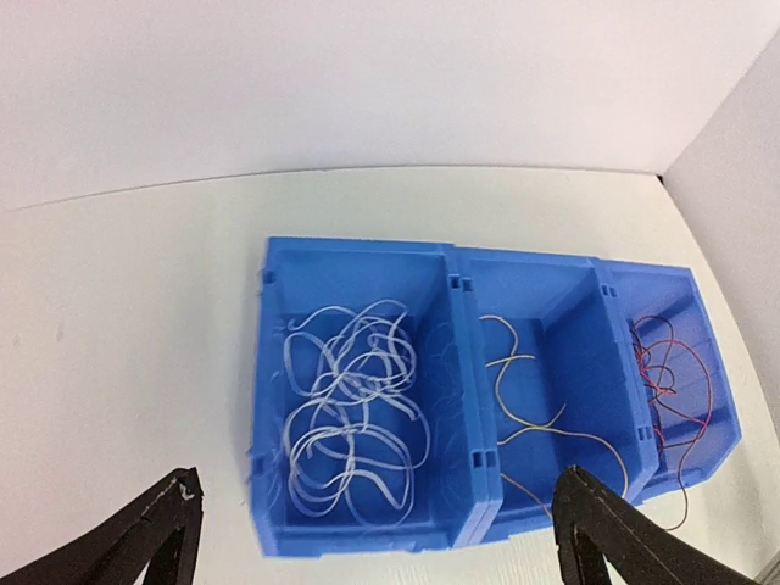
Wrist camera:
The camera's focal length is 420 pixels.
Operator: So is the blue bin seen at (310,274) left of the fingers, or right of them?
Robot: Left, I think.
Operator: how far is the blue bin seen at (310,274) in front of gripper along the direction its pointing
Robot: It's 256 mm.
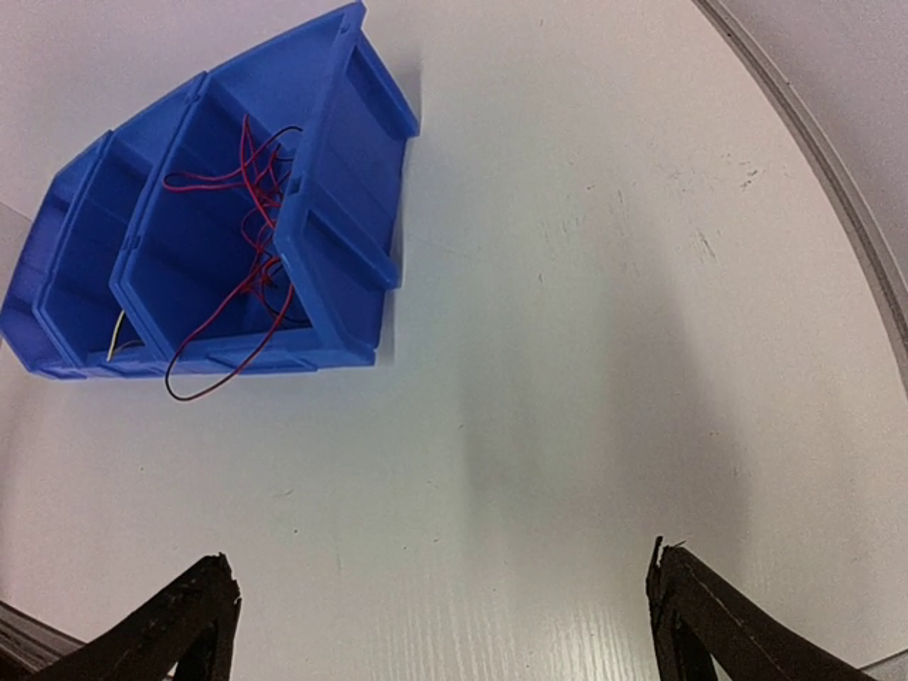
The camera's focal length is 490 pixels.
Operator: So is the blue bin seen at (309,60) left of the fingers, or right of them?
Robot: Left, I think.
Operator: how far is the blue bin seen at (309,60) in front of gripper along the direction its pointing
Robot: It's 319 mm.
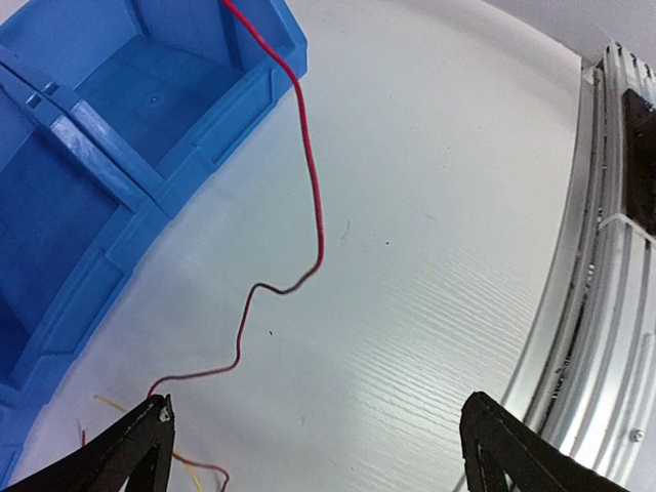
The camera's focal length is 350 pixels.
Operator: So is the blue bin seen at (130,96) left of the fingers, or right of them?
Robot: Left, I think.
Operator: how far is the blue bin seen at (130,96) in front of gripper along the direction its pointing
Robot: It's 239 mm.
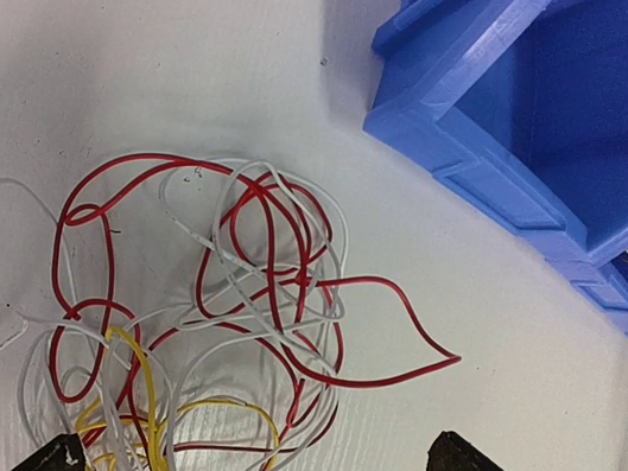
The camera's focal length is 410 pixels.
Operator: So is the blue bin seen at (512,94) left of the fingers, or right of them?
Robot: Right, I think.
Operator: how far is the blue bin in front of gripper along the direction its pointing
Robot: It's 187 mm.
